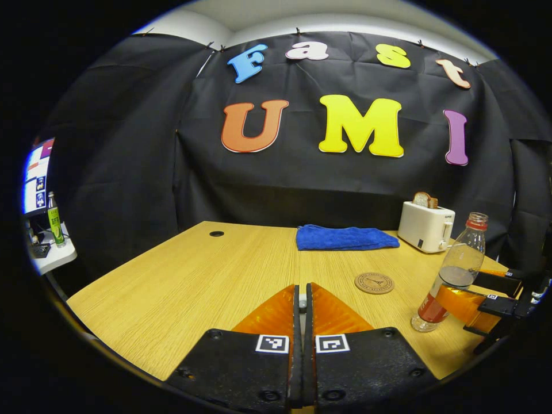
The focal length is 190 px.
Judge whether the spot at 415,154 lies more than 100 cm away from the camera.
No
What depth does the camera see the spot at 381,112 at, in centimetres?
About 53.4 cm
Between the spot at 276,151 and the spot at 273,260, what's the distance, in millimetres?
About 460 mm
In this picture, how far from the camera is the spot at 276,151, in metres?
About 0.673 m
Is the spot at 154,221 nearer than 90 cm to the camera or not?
Yes
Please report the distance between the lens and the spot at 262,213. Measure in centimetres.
About 70.9 cm
